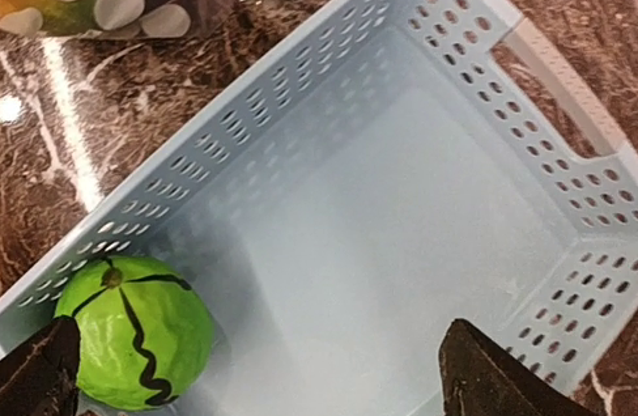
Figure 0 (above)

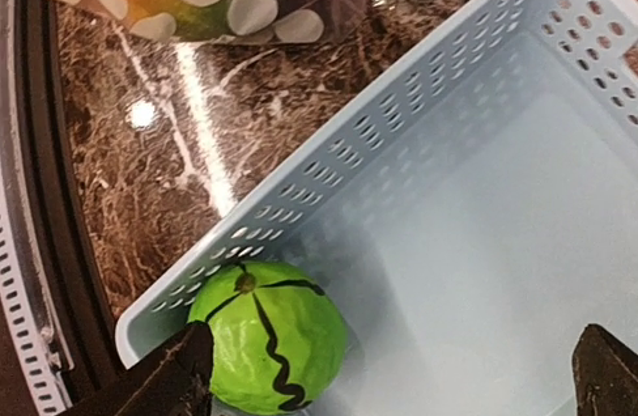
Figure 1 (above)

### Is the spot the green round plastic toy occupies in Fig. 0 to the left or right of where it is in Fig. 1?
left

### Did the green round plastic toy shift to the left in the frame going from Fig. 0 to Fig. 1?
no

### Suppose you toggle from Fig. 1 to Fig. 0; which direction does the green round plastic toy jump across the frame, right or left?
left

